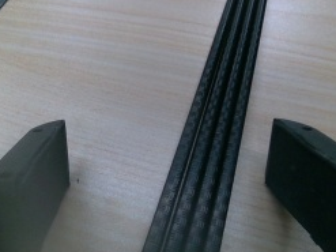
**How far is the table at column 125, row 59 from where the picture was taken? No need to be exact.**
Approximately 5 in.

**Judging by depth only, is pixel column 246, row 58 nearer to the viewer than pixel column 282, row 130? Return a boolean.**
False

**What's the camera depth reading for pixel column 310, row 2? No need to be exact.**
Approximately 6 in.

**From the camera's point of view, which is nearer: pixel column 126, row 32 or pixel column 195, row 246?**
Pixel column 195, row 246.

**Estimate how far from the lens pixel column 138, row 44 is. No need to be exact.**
Approximately 5 in.

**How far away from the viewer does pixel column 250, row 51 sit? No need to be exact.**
Approximately 5 in.

